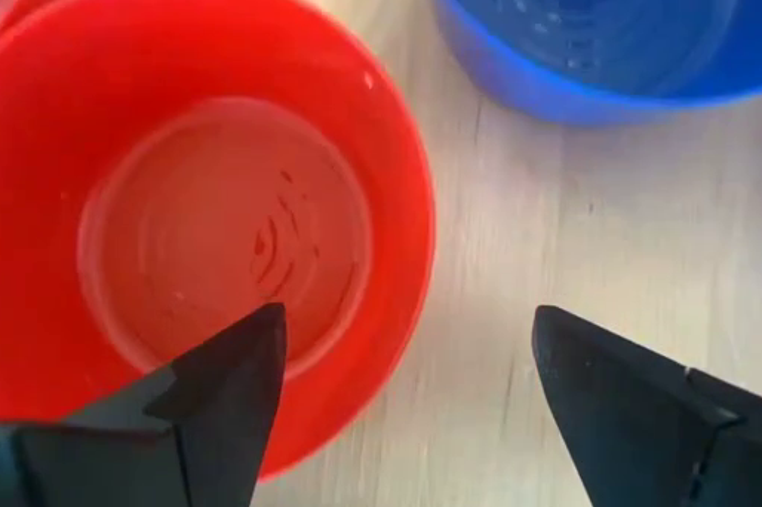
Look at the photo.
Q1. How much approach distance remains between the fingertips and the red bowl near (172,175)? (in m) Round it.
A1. 0.09 m along the approach axis.

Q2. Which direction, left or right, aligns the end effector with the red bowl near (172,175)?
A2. Easy: left.

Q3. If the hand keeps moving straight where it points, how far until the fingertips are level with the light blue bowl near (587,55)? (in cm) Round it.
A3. 11 cm along the approach axis.

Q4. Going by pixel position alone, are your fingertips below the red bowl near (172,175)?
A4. Yes.

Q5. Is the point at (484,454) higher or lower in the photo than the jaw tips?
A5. The point at (484,454) is lower in the photo.

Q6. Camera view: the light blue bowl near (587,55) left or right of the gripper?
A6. Looks like right.

